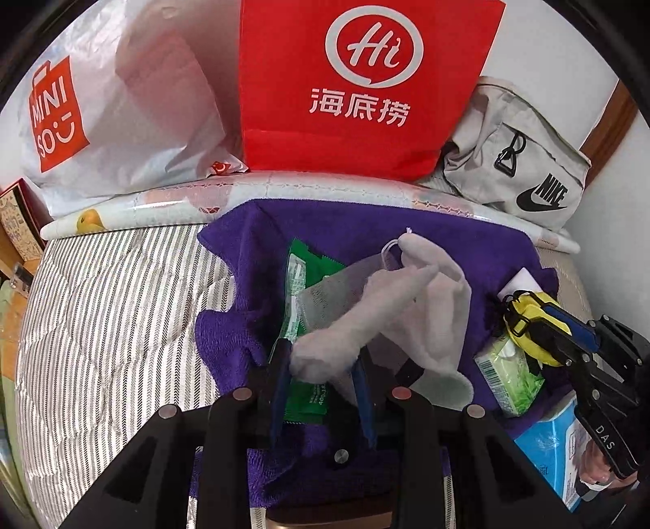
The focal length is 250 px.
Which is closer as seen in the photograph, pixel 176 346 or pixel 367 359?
pixel 367 359

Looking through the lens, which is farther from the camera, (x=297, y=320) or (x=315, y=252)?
(x=315, y=252)

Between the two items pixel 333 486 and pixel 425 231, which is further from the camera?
pixel 425 231

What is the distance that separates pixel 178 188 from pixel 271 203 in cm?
9.0

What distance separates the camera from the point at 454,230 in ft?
0.728

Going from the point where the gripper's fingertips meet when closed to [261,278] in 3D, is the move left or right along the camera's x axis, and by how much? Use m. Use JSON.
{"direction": "left", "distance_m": 0.038}

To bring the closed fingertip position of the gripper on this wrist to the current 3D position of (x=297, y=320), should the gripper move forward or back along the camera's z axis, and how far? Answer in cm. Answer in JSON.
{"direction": "forward", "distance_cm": 2.3}

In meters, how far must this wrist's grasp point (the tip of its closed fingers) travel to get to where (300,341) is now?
0.029

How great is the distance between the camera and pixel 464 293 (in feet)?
0.473

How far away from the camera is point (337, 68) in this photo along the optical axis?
0.506ft

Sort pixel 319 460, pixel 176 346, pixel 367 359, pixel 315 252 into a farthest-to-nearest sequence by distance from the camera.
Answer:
pixel 315 252 → pixel 176 346 → pixel 319 460 → pixel 367 359

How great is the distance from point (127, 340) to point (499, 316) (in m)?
0.335

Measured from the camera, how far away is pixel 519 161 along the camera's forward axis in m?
0.214

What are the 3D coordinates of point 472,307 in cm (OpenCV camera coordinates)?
(14.6, 2.5, 20.9)

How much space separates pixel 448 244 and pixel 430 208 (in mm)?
41

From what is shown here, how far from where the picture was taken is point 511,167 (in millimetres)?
222

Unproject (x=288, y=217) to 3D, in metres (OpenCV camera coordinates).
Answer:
(-0.025, -0.050, 0.187)

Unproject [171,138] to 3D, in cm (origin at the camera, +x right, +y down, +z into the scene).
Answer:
(-12.8, -12.3, 16.0)

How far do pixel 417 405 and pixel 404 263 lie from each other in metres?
0.132

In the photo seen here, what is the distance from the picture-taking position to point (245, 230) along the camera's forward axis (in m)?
0.167

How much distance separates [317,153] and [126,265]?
0.723 feet

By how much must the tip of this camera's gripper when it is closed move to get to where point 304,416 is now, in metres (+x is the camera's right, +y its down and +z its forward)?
(-0.010, 0.047, 0.005)

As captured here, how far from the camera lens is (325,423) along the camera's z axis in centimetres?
14.1

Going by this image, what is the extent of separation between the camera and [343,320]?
0.353ft

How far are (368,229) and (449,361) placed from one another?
0.130 m

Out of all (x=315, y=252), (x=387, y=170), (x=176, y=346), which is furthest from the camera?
(x=387, y=170)

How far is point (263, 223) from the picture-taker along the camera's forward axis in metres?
0.175
